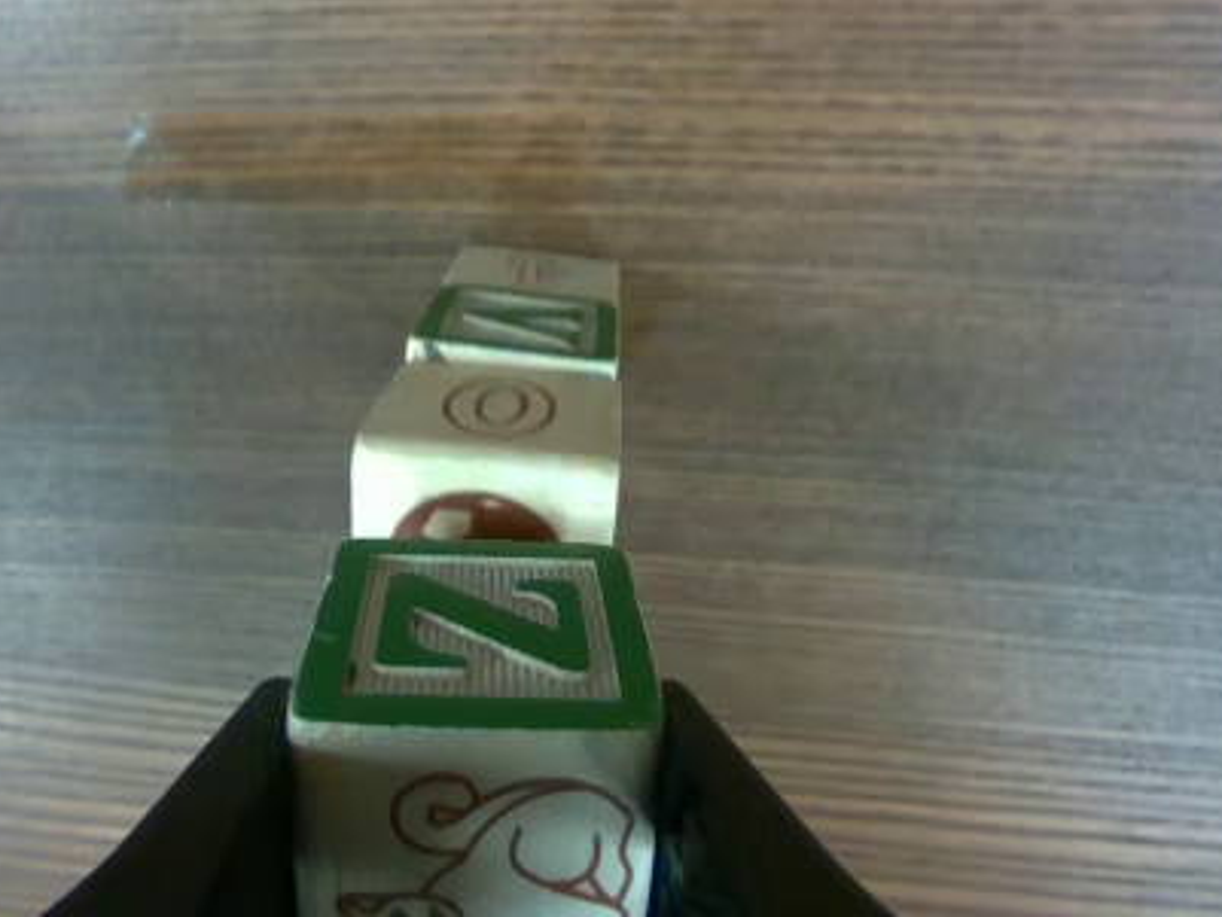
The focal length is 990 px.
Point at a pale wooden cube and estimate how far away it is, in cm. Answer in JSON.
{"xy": [476, 705], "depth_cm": 8.0}
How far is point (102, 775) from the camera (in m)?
0.262
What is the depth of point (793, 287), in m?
0.189
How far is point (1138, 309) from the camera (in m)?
0.181
